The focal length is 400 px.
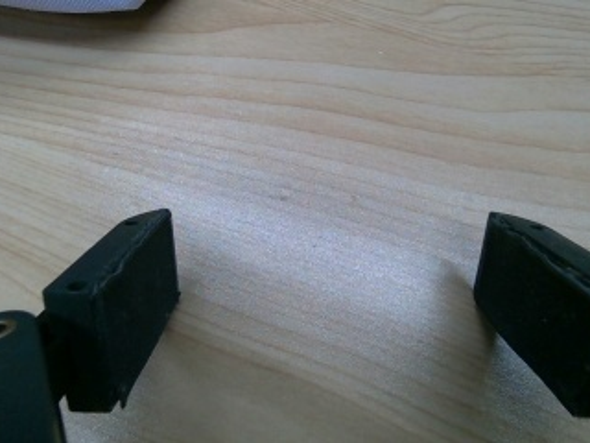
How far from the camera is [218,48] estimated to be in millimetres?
144

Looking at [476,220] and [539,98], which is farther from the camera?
[539,98]

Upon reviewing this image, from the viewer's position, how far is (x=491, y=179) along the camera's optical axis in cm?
11.9

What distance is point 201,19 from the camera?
0.497 feet

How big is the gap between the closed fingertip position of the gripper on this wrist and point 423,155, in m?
0.042

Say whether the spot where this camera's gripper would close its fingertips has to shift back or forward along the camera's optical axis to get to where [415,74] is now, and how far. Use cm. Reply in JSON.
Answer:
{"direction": "forward", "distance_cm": 2.6}

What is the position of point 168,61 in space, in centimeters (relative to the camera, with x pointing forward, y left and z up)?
(14.1, 4.5, 5.6)

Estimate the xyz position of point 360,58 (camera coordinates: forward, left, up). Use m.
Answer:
(0.142, -0.023, 0.058)

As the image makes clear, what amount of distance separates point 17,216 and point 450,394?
0.403 feet

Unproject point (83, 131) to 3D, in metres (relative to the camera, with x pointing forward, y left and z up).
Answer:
(0.126, 0.067, 0.028)

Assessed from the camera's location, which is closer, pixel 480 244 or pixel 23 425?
pixel 23 425

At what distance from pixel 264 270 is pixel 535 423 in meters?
0.071

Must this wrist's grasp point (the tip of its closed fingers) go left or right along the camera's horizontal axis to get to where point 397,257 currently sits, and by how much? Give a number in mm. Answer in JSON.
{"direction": "right", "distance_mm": 19}

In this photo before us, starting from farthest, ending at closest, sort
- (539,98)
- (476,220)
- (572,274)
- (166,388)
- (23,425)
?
(539,98) > (476,220) > (166,388) > (572,274) > (23,425)

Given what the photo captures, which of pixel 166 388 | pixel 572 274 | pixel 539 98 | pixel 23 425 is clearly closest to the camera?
pixel 23 425

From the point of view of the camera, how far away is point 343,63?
141 millimetres

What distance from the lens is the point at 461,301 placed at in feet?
0.333

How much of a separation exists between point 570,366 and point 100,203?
11.6 centimetres

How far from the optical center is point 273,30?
0.149m

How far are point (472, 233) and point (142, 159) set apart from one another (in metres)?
0.098

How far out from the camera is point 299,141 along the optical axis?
125 millimetres

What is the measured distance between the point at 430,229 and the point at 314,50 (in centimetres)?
7.8

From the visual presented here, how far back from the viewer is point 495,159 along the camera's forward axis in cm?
12.2

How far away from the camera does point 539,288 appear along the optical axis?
0.071 meters

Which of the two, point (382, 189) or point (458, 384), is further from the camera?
point (382, 189)

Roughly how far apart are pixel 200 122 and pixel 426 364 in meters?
0.096

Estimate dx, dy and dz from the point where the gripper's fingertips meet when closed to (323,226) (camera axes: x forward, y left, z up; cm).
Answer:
(-0.1, 0.0, 0.5)
